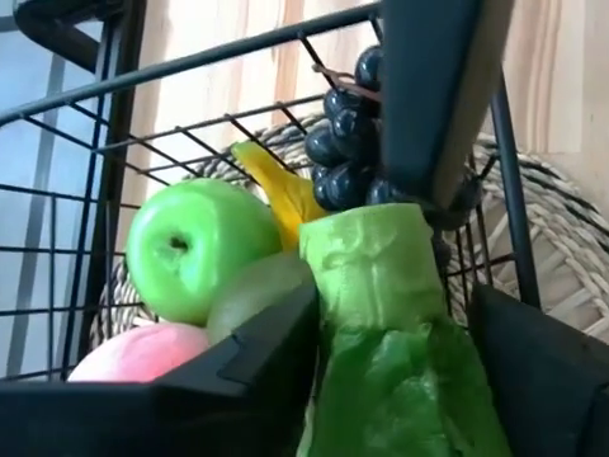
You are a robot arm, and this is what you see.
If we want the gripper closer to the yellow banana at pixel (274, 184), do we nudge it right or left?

left

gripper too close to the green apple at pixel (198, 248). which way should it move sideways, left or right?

right

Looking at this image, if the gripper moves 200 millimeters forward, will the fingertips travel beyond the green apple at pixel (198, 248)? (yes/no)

yes

